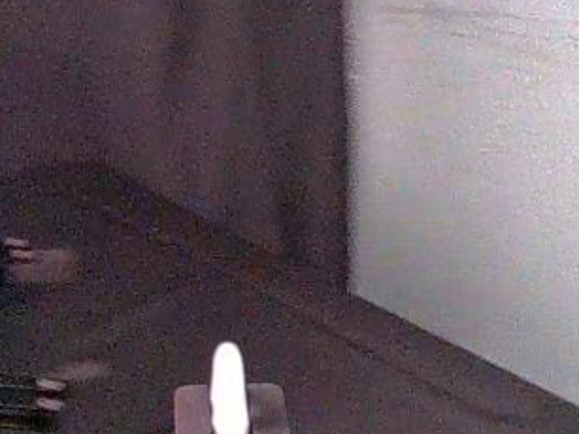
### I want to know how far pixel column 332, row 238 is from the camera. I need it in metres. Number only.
0.983

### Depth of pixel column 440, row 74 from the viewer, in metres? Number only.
0.839

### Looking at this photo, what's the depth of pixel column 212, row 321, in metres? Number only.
0.566

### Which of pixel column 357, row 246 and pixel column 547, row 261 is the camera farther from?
pixel column 357, row 246

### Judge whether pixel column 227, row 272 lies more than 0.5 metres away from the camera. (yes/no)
Yes

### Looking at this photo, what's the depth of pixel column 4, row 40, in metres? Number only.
0.763

